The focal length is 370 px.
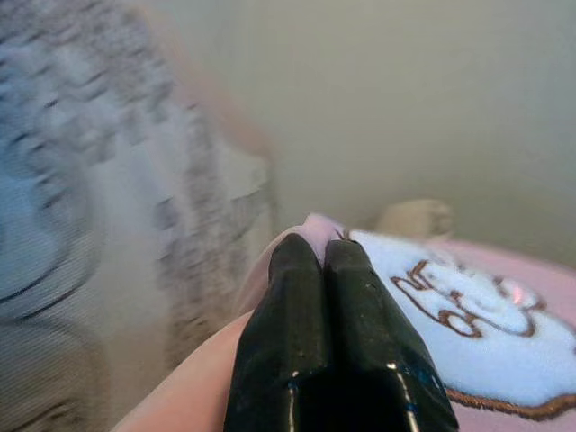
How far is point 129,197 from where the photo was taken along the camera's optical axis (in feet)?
0.68

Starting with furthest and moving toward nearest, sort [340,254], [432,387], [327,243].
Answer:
[327,243], [340,254], [432,387]

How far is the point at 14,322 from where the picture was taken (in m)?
0.14

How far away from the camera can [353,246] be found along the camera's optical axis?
0.306 ft

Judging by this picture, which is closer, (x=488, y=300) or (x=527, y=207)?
(x=488, y=300)

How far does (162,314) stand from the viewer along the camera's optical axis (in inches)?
9.13

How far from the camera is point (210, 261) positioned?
352 millimetres

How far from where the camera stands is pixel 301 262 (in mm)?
80

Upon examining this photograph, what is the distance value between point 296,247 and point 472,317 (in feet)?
0.21

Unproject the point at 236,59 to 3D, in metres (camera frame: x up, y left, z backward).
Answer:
(0.346, 0.116, -0.806)

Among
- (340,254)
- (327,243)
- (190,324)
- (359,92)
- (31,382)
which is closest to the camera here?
(340,254)

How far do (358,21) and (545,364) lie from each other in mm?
835

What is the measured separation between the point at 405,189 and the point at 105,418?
2.868ft

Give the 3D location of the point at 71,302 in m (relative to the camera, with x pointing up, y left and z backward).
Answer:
(-0.036, 0.092, -0.157)

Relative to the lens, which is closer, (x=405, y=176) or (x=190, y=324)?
(x=190, y=324)

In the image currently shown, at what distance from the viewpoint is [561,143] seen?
0.85 meters

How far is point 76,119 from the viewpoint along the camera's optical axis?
175mm

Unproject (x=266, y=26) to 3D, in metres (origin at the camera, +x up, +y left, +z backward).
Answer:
(0.423, 0.050, -0.811)

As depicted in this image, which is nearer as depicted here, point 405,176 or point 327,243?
point 327,243

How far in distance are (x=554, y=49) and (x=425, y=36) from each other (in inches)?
10.95

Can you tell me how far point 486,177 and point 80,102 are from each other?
36.41 inches

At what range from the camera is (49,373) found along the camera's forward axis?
0.484 feet

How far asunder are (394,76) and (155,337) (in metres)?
0.79
